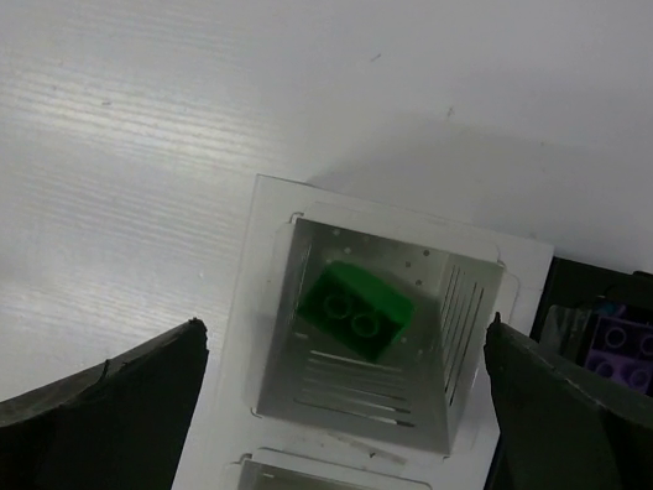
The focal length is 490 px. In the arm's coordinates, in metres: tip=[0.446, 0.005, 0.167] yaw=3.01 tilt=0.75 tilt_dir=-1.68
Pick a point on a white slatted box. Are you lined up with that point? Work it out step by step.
White slatted box: at (276, 286)
Going straight down, the gripper lands at: (358, 280)
Offset right in the image ≈ -0.025 m
Offset up in the image ≈ 0.010 m
Image right, in the arm's axes = (cos(yaw), sin(yaw)) = (cos(3.01), sin(3.01)) = (-0.991, 0.131)
Image up, in the arm's axes = (-sin(yaw), cos(yaw)) = (-0.131, -0.991)
Move = offset right × image right + offset up × image up = -0.025 × (-0.991, 0.131) + 0.010 × (-0.131, -0.991) = (0.023, -0.013) m
New position = tip + move = (0.446, 0.005) + (0.023, -0.013) = (0.469, -0.008) m
Length of the move = √(0.023² + (-0.013)²) = 0.026 m
Lined up (within 0.02 m)? 0.026 ≥ 0.02, so no
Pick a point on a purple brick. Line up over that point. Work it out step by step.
Purple brick: at (623, 350)
Going straight down, the gripper lands at: (358, 280)
Offset right in the image ≈ 0.121 m
Offset up in the image ≈ -0.025 m
Image right, in the arm's axes = (cos(yaw), sin(yaw)) = (cos(3.01), sin(3.01)) = (-0.991, 0.131)
Image up, in the arm's axes = (-sin(yaw), cos(yaw)) = (-0.131, -0.991)
Move = offset right × image right + offset up × image up = 0.121 × (-0.991, 0.131) + (-0.025) × (-0.131, -0.991) = (-0.117, 0.041) m
New position = tip + move = (0.446, 0.005) + (-0.117, 0.041) = (0.329, 0.046) m
Length of the move = √((-0.117)² + 0.041²) = 0.124 m
Already lined up (within 0.02 m)? 0.124 ≥ 0.02, so no
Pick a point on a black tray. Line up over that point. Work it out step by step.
Black tray: at (648, 300)
Going straight down, the gripper lands at: (358, 280)
Offset right in the image ≈ 0.106 m
Offset up in the image ≈ 0.006 m (measured in the arm's xy plane; from this camera angle, the point appears below the landing spot)
Image right, in the arm's axes = (cos(yaw), sin(yaw)) = (cos(3.01), sin(3.01)) = (-0.991, 0.131)
Image up, in the arm's axes = (-sin(yaw), cos(yaw)) = (-0.131, -0.991)
Move = offset right × image right + offset up × image up = 0.106 × (-0.991, 0.131) + 0.006 × (-0.131, -0.991) = (-0.106, 0.008) m
New position = tip + move = (0.446, 0.005) + (-0.106, 0.008) = (0.340, 0.013) m
Length of the move = √((-0.106)² + 0.008²) = 0.106 m
Already lined up (within 0.02 m)? 0.106 ≥ 0.02, so no
